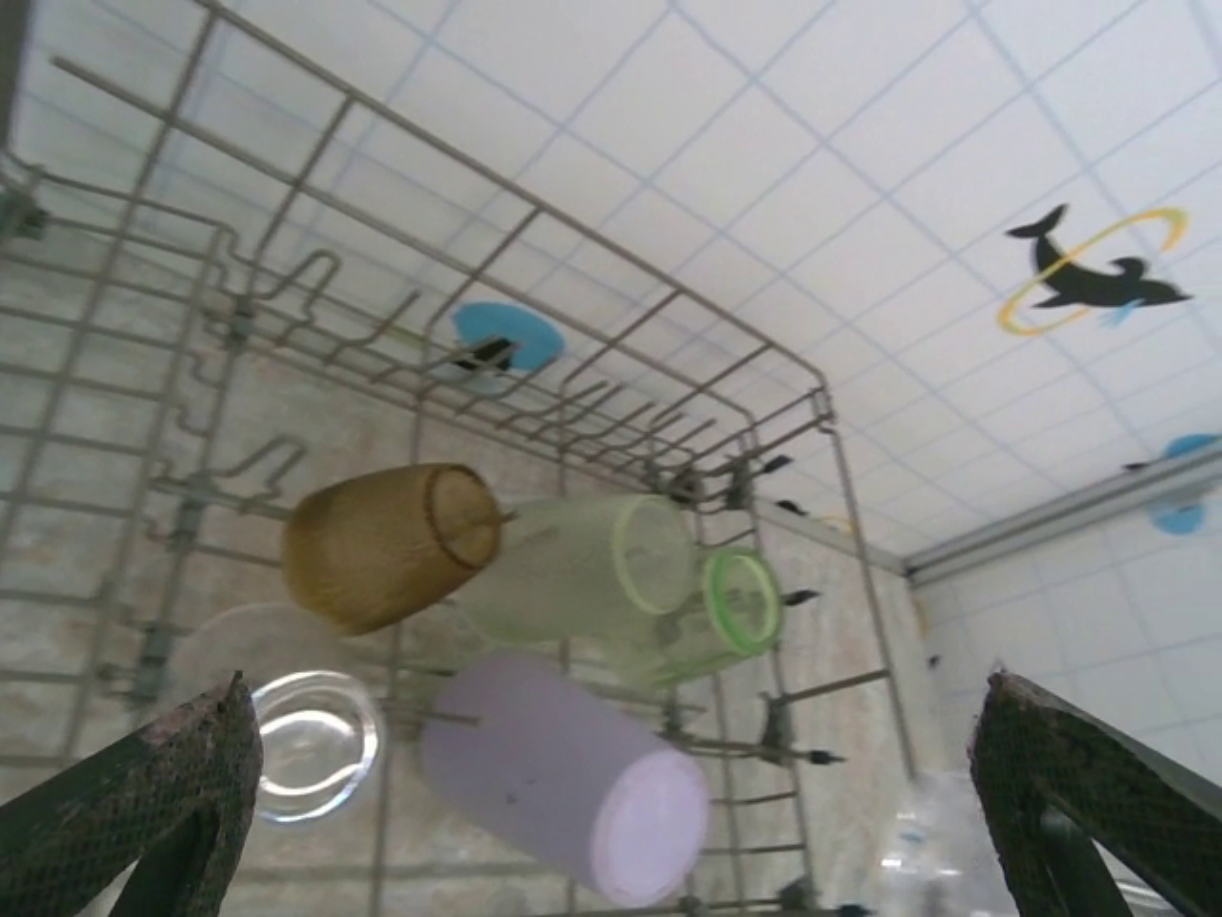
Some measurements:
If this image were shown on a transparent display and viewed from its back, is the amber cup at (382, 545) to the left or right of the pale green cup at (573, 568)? right
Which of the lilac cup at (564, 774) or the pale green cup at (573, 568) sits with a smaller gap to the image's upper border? the pale green cup
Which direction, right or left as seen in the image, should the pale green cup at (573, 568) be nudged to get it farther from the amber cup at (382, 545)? right
